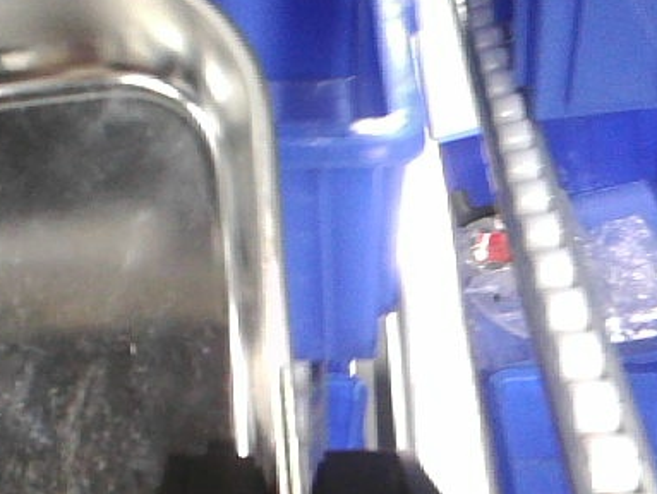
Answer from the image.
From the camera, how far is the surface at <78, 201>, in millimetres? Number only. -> 184
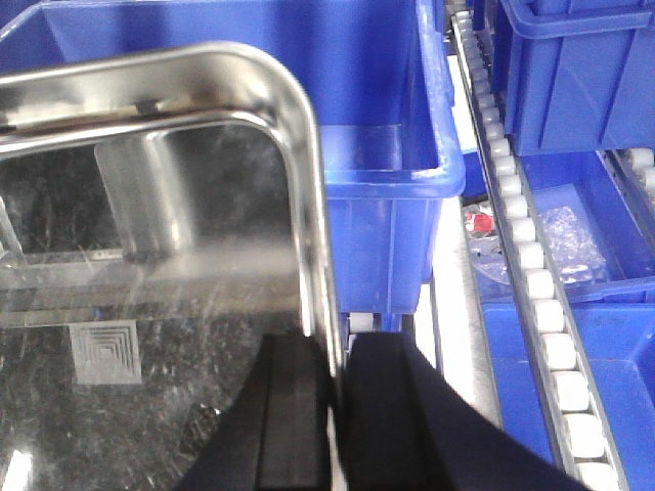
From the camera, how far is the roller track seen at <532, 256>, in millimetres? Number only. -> 458
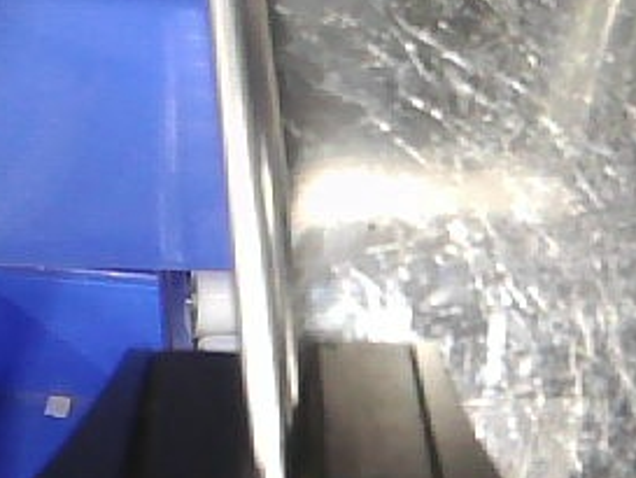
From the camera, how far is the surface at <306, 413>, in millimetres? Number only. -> 103
